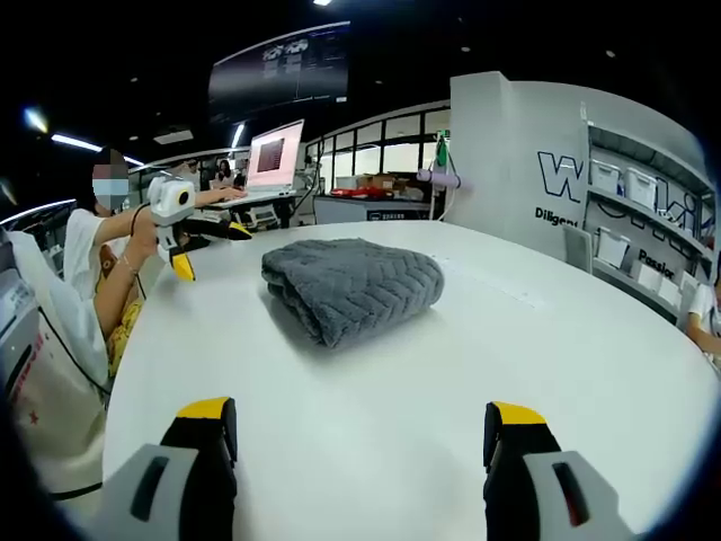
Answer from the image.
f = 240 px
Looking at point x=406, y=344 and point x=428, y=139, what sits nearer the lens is point x=406, y=344.
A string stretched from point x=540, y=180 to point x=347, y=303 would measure 263.3 centimeters.
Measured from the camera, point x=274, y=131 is 66.9 centimeters away.
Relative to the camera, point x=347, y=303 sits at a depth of 22.6 centimeters.
